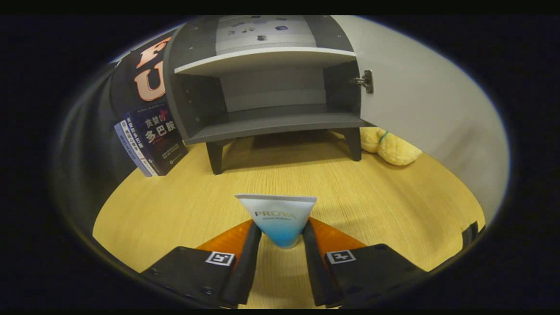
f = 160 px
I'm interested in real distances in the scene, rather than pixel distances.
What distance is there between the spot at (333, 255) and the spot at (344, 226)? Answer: The distance from the spot at (333, 255) to the spot at (344, 226) is 11.2 centimetres.
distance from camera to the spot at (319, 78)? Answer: Looking through the camera, the spot at (319, 78) is about 35.8 centimetres away.
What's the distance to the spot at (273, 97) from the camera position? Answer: The spot at (273, 97) has a depth from the camera of 38.7 centimetres.
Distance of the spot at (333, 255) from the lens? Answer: The estimated depth of the spot at (333, 255) from the camera is 6.9 centimetres.
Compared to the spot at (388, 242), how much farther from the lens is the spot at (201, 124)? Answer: How much farther the spot at (201, 124) is than the spot at (388, 242) from the camera: 14.0 centimetres.
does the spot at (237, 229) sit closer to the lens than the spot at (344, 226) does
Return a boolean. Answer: True
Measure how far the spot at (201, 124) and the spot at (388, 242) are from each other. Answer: In the real scene, the spot at (201, 124) and the spot at (388, 242) are separated by 37.1 centimetres, point to point.
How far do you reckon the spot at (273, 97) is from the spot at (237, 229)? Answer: Straight-line distance, the spot at (273, 97) to the spot at (237, 229): 36.8 centimetres.
